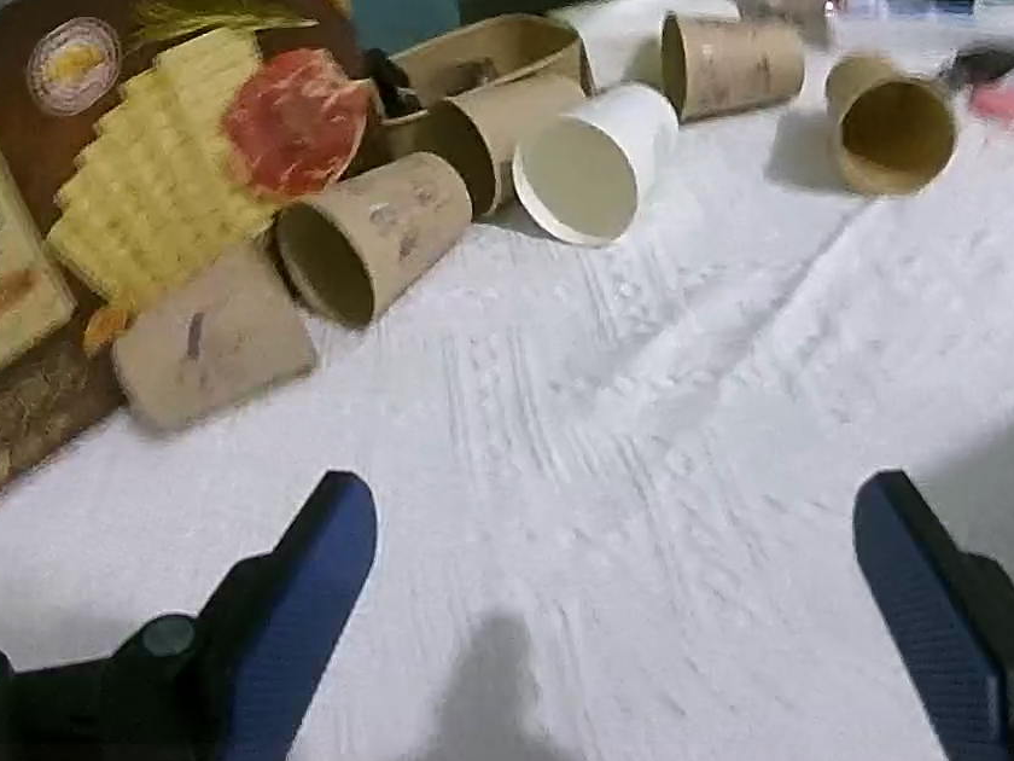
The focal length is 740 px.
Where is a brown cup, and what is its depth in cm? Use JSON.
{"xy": [362, 240], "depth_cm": 32.9}
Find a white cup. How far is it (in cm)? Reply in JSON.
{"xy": [583, 175], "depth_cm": 38.4}
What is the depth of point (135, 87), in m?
0.285
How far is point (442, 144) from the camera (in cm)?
41.6
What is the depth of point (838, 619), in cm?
21.9
